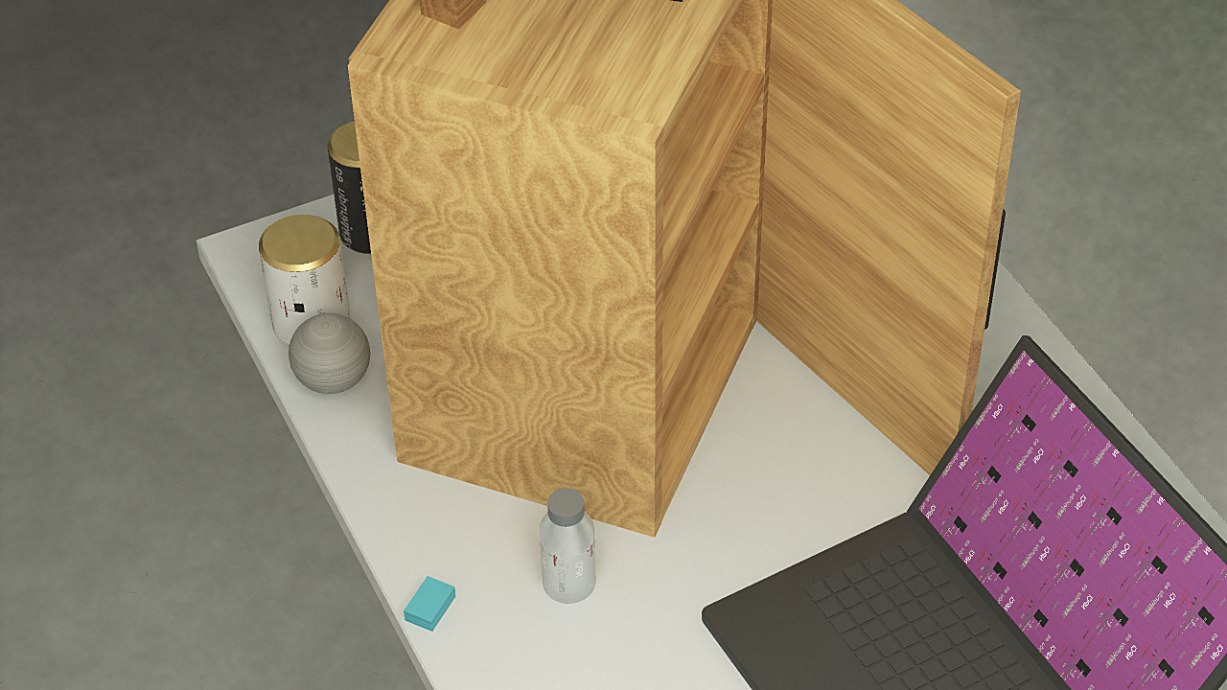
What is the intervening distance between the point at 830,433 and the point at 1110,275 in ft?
3.763

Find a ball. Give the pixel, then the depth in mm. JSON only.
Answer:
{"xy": [329, 353], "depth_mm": 2062}

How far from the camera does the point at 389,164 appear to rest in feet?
5.853

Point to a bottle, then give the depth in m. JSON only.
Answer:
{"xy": [567, 548], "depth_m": 1.895}

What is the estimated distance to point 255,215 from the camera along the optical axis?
320.6cm

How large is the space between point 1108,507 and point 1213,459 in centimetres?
110.5

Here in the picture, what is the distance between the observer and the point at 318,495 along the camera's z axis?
2861 millimetres

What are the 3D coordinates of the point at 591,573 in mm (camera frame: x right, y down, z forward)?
(-18, 192, 1938)

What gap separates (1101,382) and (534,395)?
21.58 inches

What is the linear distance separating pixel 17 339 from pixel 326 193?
0.474 m

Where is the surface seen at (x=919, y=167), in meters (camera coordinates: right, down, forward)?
(0.242, -0.141, 1.826)

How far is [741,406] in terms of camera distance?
209.9 centimetres

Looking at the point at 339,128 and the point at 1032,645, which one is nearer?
the point at 1032,645

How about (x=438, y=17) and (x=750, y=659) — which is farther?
(x=750, y=659)

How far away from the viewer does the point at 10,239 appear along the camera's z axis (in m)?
3.180

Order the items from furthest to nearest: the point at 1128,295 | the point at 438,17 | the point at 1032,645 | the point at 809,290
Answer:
1. the point at 1128,295
2. the point at 809,290
3. the point at 1032,645
4. the point at 438,17

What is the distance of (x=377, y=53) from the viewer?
5.689 feet

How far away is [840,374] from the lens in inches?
82.04

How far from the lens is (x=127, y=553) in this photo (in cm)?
280.3
